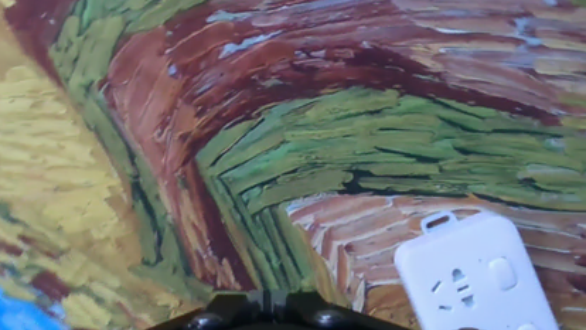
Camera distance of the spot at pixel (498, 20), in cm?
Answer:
About 40.6cm from the camera.
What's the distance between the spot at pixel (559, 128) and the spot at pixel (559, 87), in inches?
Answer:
~1.0in
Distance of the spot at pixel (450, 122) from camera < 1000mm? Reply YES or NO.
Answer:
YES
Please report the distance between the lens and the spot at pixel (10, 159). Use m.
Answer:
I'd say 0.406m.
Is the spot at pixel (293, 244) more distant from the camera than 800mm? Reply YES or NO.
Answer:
NO
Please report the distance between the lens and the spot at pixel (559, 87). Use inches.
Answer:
About 16.1in from the camera.
